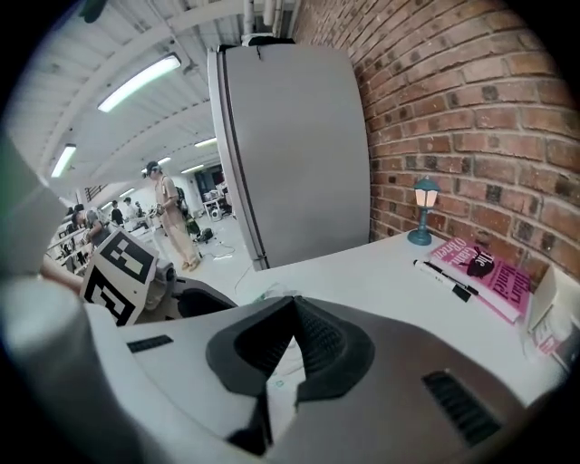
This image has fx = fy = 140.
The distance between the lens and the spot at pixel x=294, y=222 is 0.507m.
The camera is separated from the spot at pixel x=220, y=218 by 4.073m.
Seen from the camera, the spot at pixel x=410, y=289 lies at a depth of 0.204m.
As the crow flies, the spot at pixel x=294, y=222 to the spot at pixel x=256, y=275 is 0.243m.
